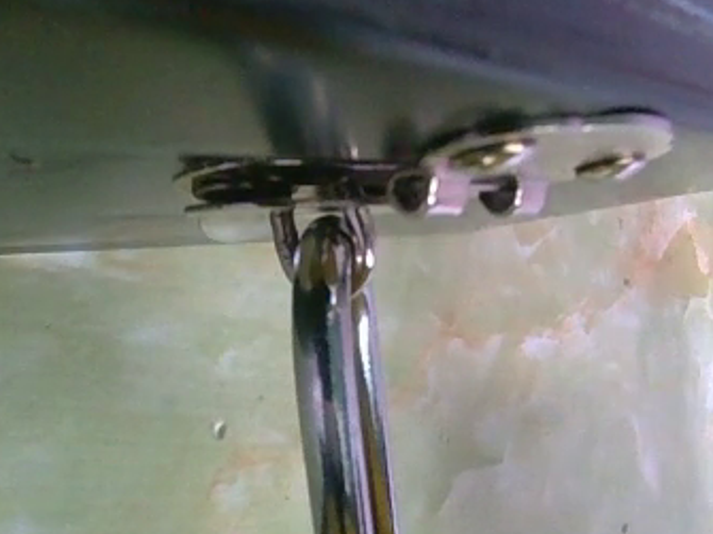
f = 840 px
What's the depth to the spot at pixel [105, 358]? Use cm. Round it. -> 11 cm
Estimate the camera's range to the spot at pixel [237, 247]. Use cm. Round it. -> 13 cm
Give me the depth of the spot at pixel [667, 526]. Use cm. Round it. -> 25 cm
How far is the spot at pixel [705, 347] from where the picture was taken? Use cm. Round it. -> 30 cm
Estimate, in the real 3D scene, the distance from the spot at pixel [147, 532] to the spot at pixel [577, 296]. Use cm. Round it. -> 14 cm
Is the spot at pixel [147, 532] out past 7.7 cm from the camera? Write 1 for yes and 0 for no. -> 1
